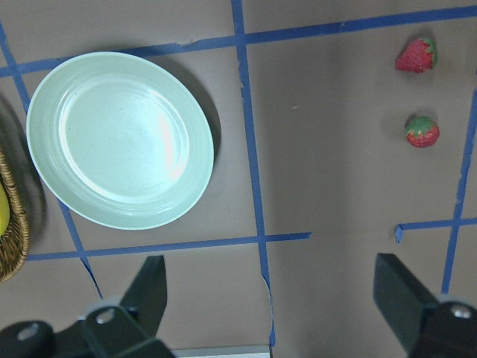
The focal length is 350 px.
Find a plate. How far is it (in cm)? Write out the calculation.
Pixel: (120, 138)
Endpoints: (51, 71), (189, 210)
Apparent span = √((189 - 51)² + (210 - 71)²) = 196 px
Real span ≈ 19.5 cm
Distance from the camera = focal length × real span / apparent span = 350 × 19.5 / 196 = 34.8 cm
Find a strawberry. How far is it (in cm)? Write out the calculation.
Pixel: (418, 59)
Endpoints: (416, 39), (416, 72)
Apparent span = 72 - 39 = 33 px
Real span ≈ 2.9 cm
Distance from the camera = focal length × real span / apparent span = 350 × 2.9 / 33 = 30.8 cm
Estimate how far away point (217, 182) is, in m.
0.406
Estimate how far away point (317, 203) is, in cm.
41.5
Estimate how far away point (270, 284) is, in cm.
46.8
